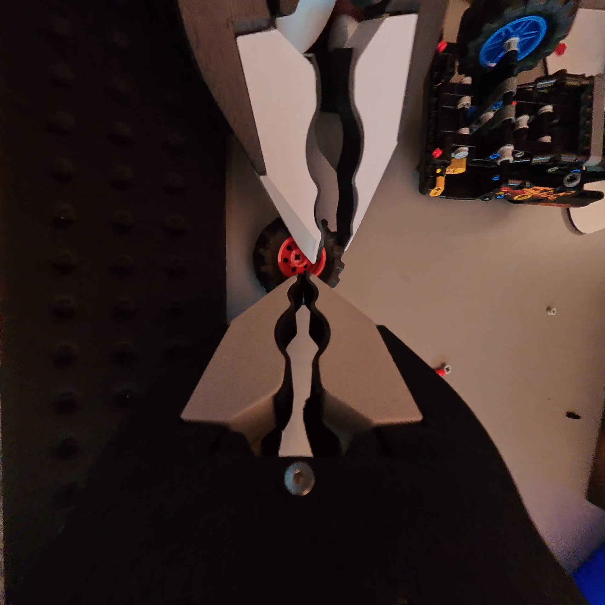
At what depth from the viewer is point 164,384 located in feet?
0.238

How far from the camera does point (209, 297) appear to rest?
0.472 ft

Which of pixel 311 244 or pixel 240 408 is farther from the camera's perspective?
pixel 311 244

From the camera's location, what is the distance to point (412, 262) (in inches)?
8.15

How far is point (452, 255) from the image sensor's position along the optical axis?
0.722 ft

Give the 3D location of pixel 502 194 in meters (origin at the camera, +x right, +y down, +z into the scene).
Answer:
(0.156, -0.084, 0.197)

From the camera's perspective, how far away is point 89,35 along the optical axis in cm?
12.1

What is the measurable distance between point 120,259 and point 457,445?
15.3 centimetres

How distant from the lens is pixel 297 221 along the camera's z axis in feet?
0.413

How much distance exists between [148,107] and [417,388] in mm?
176

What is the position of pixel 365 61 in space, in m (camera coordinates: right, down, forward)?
(0.023, -0.089, 0.094)

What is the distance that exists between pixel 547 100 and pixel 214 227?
231 millimetres

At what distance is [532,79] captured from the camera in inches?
9.71

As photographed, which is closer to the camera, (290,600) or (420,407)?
(290,600)

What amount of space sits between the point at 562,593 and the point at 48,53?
0.236 metres

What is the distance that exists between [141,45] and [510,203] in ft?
0.930

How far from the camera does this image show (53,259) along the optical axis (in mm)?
118

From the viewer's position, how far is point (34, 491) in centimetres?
11.6

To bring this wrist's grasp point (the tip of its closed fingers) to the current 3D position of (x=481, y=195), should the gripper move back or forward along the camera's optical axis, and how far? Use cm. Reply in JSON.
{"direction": "forward", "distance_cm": 4.2}

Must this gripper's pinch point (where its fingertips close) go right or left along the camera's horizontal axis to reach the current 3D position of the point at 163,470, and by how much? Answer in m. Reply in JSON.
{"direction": "left", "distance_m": 0.030}

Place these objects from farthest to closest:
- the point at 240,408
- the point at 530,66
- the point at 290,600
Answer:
the point at 530,66 → the point at 240,408 → the point at 290,600

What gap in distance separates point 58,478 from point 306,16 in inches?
8.80

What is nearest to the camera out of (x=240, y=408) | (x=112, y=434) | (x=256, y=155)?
(x=240, y=408)

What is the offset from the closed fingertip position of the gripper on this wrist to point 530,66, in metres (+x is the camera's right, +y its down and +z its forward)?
(0.143, -0.134, 0.008)

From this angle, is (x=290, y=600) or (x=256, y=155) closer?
(x=290, y=600)

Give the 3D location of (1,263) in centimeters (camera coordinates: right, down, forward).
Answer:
(-13.3, -1.7, 11.2)

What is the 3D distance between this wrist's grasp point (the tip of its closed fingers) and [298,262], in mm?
10
